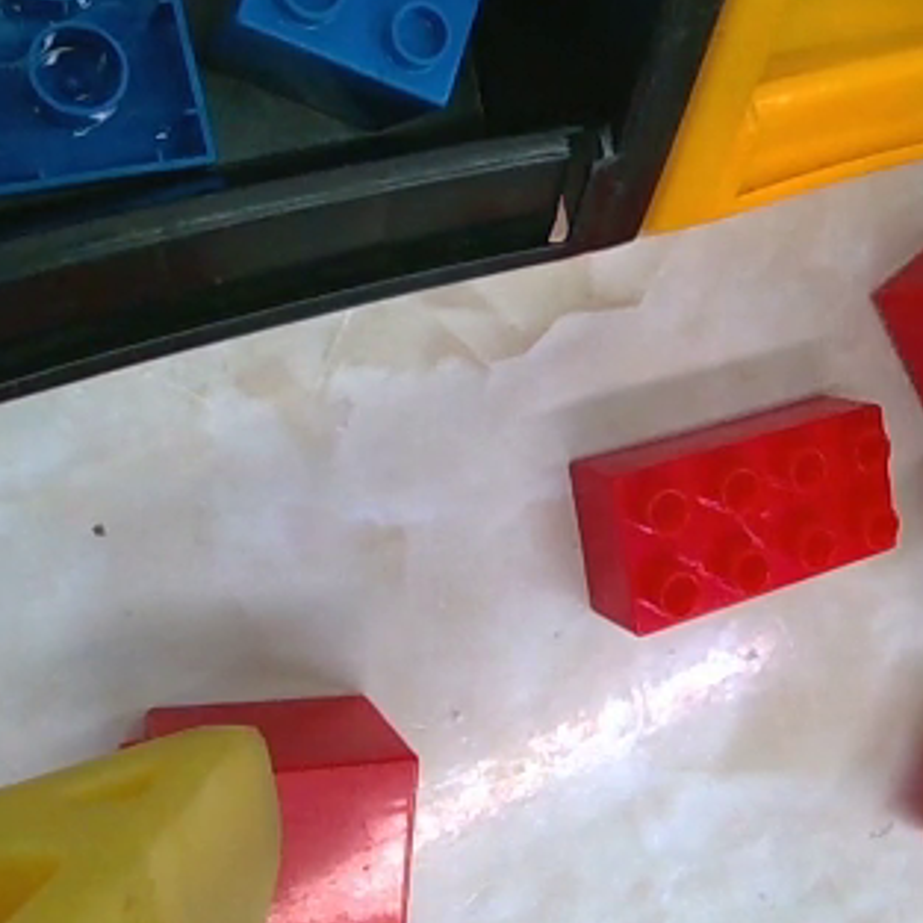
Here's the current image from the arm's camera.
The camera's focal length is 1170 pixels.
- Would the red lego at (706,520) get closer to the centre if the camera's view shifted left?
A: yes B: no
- B
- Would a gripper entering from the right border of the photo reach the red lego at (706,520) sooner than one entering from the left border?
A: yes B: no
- A
